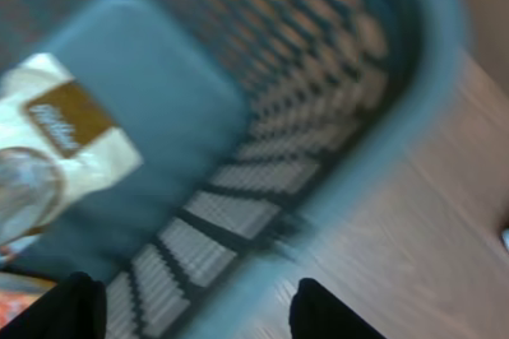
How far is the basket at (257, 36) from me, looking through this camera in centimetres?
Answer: 35.9 centimeters
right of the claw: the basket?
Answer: yes
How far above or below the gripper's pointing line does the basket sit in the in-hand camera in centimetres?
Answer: 0.3 centimeters up
